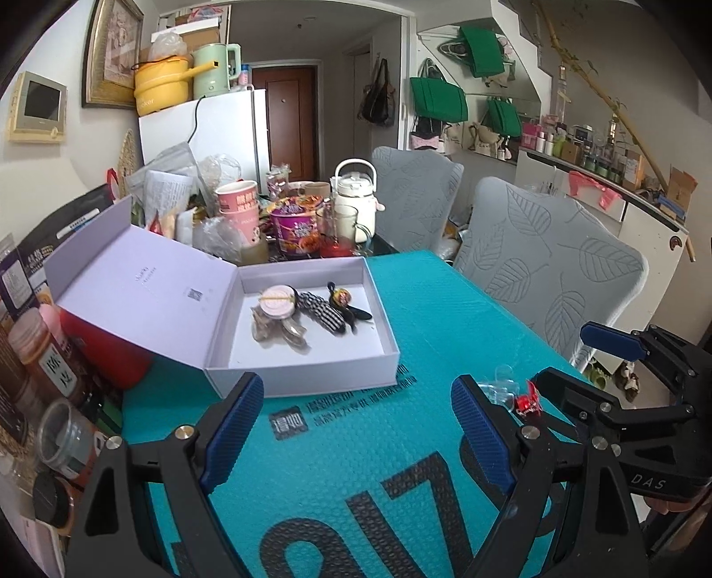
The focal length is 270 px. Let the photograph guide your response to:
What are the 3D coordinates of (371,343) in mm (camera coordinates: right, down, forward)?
(24, 58, 374)

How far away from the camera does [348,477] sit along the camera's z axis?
0.23 m

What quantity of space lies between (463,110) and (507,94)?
2.787 ft

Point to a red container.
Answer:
(111, 347)

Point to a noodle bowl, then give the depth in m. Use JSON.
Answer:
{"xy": [296, 231], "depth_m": 0.554}

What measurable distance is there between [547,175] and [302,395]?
5.437 ft

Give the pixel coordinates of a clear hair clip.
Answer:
(501, 389)

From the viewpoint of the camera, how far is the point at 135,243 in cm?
31.5

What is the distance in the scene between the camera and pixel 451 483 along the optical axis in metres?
0.22

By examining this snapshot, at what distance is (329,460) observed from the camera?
0.24 metres

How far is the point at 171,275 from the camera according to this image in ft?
1.05

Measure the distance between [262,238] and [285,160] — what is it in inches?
137.62

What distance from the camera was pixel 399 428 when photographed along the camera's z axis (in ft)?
0.90

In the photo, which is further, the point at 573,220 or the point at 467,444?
the point at 573,220

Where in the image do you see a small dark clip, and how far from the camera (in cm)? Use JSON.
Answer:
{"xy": [343, 300], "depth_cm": 39.2}

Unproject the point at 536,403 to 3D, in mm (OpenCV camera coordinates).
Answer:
(225, 127, 265)

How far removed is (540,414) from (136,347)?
548 mm

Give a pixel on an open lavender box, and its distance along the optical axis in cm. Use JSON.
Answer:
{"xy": [307, 369], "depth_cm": 28.1}

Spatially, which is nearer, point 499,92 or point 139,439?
point 139,439

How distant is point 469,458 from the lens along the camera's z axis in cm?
23.7

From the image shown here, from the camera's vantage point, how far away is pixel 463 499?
201 millimetres

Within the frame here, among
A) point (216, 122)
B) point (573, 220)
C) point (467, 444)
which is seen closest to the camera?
point (467, 444)

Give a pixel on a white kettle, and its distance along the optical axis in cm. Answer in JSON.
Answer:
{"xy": [356, 196], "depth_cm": 57.0}
